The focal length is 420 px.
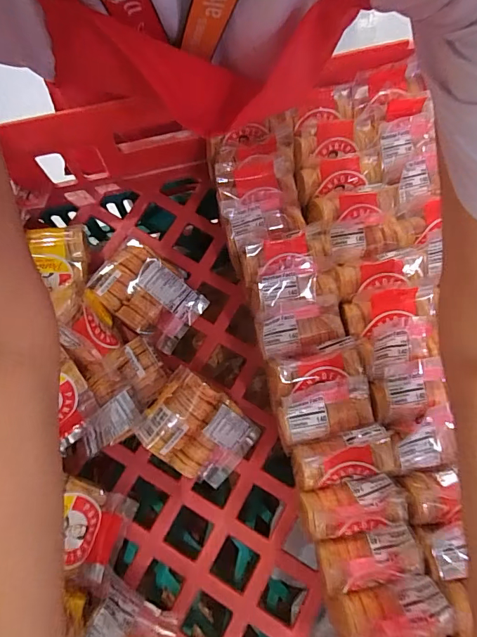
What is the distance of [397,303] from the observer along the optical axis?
42.1cm

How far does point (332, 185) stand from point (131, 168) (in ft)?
0.839

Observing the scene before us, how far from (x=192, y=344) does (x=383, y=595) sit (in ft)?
1.078

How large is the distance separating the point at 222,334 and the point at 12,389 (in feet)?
0.886

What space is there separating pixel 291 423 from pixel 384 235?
21.7 cm

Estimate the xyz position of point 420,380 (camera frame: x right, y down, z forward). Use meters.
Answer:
(0.170, 0.056, 0.403)

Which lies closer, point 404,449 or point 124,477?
point 404,449

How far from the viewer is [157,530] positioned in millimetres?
461

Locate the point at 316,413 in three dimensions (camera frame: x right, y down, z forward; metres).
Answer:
(0.073, 0.086, 0.402)

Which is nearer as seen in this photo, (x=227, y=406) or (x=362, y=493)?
(x=362, y=493)

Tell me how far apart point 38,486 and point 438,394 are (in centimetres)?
36.0

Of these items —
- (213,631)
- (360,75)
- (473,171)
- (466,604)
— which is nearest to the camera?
(473,171)

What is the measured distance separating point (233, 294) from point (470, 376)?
293 millimetres

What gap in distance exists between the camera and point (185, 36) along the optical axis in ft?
0.821

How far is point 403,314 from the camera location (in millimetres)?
422

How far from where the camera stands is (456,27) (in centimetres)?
17.7

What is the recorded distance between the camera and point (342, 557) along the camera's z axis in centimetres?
39.1

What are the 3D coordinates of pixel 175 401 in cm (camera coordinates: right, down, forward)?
(-6.4, 8.1, 42.5)

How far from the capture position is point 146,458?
480 mm

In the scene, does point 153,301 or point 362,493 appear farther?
point 153,301

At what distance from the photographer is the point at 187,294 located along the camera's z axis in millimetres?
488

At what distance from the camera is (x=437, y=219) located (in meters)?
0.437

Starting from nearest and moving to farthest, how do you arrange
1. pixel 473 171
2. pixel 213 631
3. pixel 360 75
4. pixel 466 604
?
pixel 473 171, pixel 466 604, pixel 360 75, pixel 213 631
